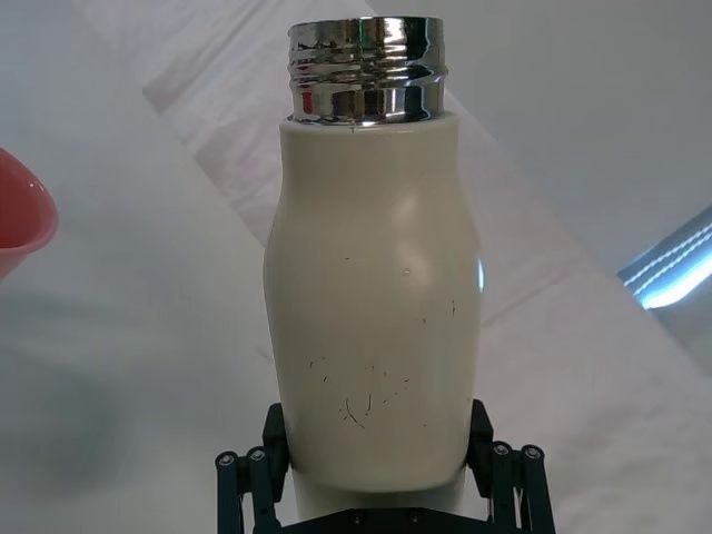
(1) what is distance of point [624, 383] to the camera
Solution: 51.6 centimeters
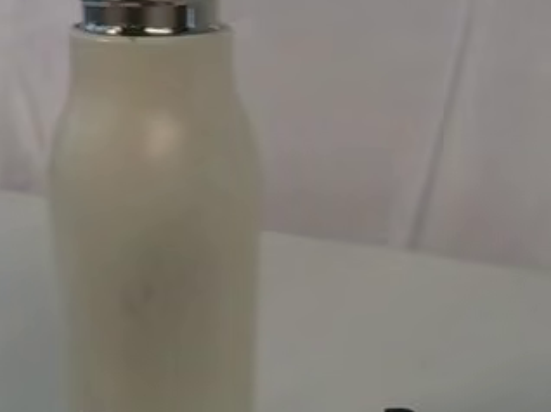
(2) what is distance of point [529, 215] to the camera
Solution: 55.2 centimeters
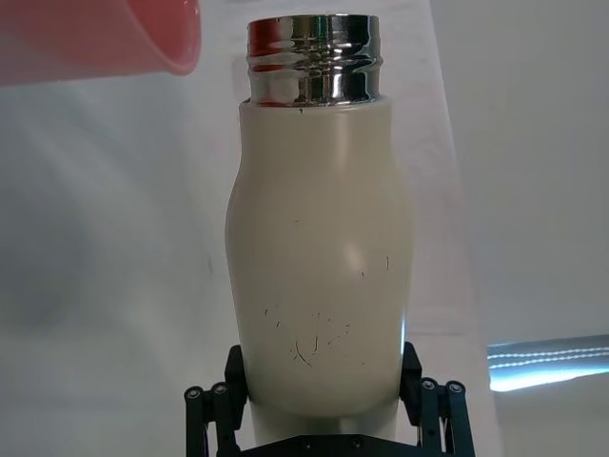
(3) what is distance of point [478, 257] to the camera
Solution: 68.7 centimeters
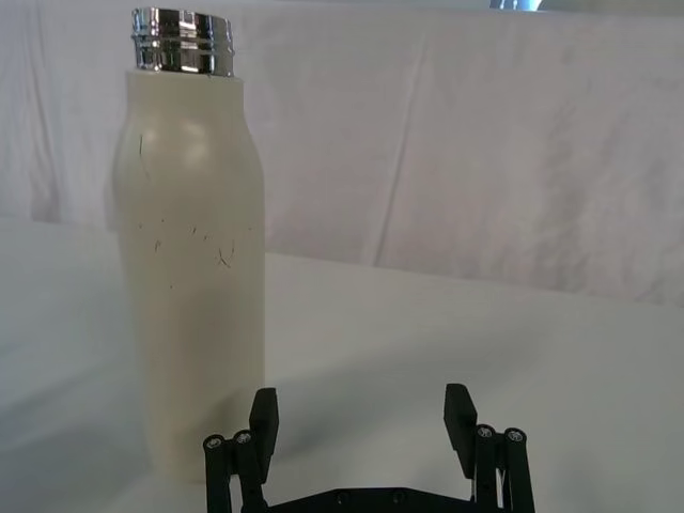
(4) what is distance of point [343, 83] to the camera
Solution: 51.5 centimeters
